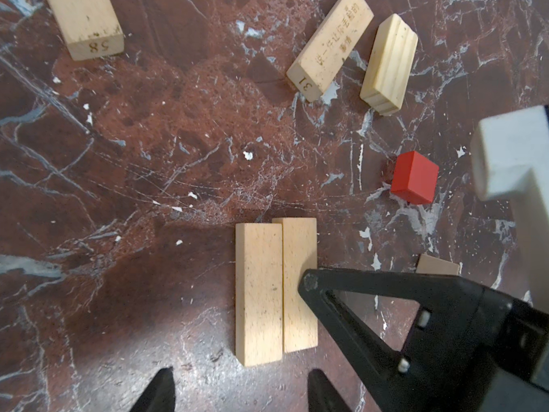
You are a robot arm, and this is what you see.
Moving your eyes upward from the bottom of the picture, which do you hit first: the red cube at (x=414, y=178) or the pale wedge?
Answer:
the red cube
Scanning the image from right to left, would you reach the pale wedge before or after the gripper?
Answer:
before
Taking max over x of the image's centre point and the red cube at (x=414, y=178), which would be picked, the centre or the object?
Answer:
the object
If the screen darkens row by row starting at the top, which of the pale wedge or the red cube at (x=414, y=178) goes dark first?
Answer:
the pale wedge
